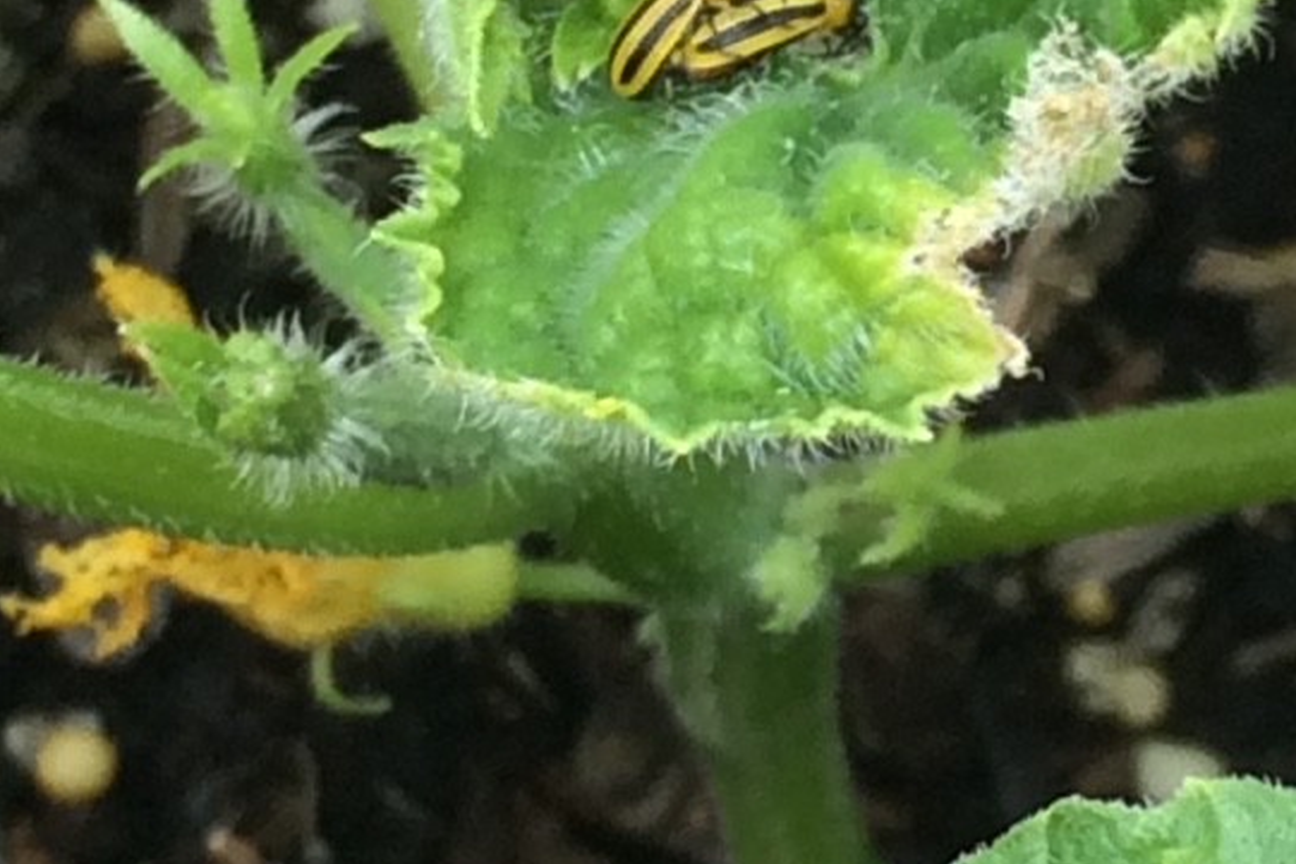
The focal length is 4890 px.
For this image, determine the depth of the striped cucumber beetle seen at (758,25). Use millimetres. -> 153
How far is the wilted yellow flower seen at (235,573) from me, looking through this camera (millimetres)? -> 196
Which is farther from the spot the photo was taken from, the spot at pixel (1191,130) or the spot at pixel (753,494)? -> spot at pixel (1191,130)
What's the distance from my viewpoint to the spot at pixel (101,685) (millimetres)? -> 231
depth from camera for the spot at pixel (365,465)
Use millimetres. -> 167
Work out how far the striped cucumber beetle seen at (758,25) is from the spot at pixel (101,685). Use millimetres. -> 89
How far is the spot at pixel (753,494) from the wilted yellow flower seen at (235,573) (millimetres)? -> 31
